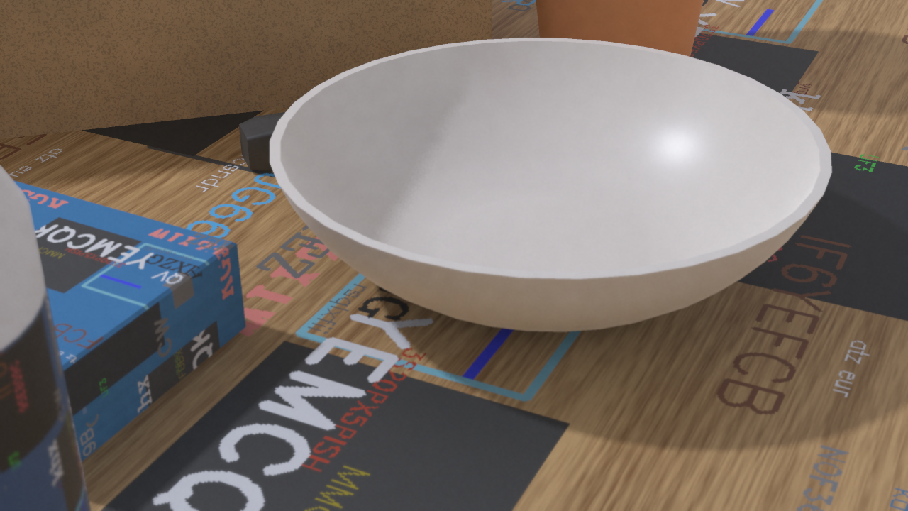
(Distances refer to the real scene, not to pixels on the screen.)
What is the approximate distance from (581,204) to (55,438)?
0.216 meters

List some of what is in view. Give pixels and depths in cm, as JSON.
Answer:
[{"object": "bowl", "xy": [549, 178], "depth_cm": 40.1}]

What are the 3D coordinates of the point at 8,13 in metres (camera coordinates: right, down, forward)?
(-0.149, -0.081, 0.422)

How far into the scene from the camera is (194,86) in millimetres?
451

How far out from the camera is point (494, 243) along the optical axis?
36.7 cm

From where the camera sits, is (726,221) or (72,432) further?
(726,221)

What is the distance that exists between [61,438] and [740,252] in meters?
0.160

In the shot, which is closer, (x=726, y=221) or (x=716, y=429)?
(x=716, y=429)

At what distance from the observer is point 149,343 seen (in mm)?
300

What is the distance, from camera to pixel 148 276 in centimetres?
30.8

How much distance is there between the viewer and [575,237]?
37.0 cm

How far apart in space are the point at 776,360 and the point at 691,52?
217mm

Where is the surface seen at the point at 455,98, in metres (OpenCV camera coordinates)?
(0.001, -0.051, 0.408)

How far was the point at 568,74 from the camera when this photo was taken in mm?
411

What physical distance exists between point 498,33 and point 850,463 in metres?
0.290

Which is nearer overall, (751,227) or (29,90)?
(751,227)

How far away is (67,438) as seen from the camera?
8.26 inches

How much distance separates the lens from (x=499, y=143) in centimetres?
40.7
